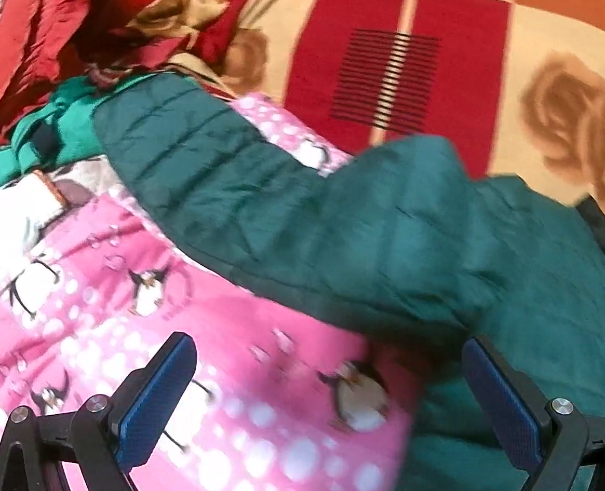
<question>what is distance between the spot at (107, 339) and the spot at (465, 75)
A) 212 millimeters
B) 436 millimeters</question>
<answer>B</answer>
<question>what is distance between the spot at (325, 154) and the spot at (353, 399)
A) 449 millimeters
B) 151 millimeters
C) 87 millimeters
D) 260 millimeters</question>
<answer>D</answer>
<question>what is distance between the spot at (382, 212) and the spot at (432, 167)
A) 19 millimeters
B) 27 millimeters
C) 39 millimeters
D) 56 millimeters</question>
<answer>D</answer>
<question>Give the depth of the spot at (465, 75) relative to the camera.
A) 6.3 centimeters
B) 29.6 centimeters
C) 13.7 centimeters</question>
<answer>B</answer>
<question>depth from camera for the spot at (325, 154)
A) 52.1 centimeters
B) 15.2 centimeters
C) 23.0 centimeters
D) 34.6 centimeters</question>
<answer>D</answer>
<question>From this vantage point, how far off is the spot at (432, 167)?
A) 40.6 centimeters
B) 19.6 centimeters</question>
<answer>B</answer>
